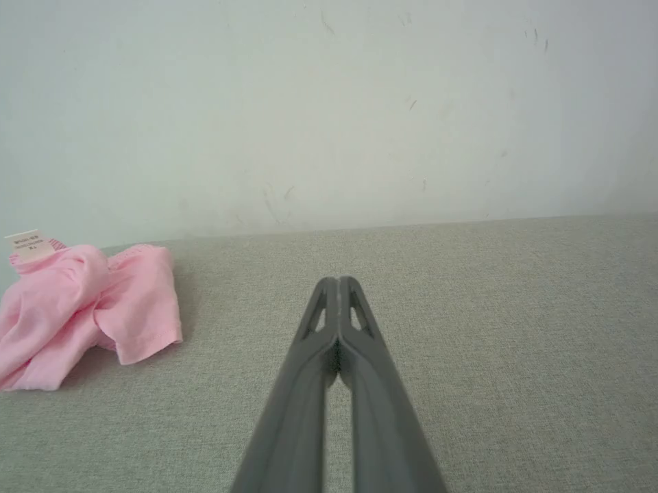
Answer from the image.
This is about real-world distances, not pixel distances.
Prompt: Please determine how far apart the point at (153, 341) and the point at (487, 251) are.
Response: Approx. 337 mm.

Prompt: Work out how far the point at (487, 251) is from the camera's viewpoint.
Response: Approx. 361 mm.

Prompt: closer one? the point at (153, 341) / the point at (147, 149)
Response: The point at (153, 341).

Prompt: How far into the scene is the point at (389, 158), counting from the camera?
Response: Approx. 535 mm.

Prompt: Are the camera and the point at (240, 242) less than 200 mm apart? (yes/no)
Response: No.

